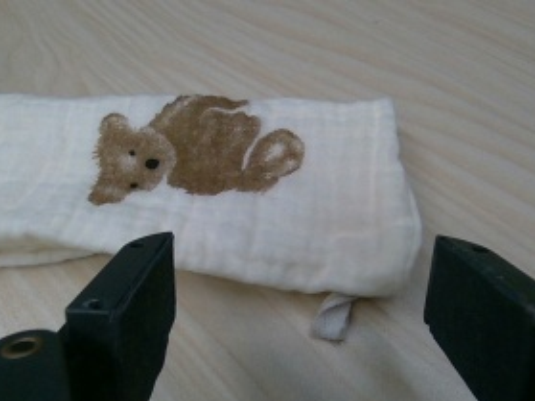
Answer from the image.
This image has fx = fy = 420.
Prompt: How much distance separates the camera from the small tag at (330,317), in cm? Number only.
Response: 13.0

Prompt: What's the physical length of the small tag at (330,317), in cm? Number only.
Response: 1.5

